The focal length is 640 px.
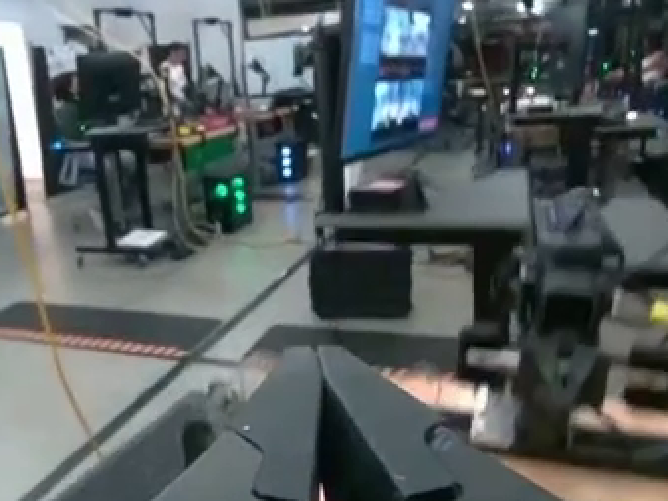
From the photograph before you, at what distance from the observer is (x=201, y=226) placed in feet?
16.935

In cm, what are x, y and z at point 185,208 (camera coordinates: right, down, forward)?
(-118.2, -32.7, 498.4)

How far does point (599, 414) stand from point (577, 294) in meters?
0.283

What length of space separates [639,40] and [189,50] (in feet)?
12.454

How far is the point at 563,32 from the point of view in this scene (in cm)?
539.2

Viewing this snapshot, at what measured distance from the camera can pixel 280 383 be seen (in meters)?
0.088

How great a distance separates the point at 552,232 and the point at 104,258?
4510 mm

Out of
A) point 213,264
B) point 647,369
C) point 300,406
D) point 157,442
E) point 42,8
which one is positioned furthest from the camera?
point 42,8

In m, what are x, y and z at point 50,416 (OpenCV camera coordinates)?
(-1.194, 0.700, 2.552)

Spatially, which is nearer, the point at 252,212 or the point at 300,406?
the point at 300,406

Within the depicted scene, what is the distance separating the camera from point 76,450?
2.323 m

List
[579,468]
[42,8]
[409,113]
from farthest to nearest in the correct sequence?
[42,8]
[409,113]
[579,468]

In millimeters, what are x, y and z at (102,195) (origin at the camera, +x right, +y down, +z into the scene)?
(-1738, -416, 4647)

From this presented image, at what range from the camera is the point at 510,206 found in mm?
1500

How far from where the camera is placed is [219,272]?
14.215 feet

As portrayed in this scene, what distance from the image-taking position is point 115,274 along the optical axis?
14.270 ft

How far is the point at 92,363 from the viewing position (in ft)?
9.976

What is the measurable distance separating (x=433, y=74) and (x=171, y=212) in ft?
12.049

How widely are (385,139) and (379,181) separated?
4.15 inches

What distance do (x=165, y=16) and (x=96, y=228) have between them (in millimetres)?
2084

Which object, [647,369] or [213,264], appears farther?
[213,264]

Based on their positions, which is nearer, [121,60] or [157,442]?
[157,442]

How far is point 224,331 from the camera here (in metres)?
3.366
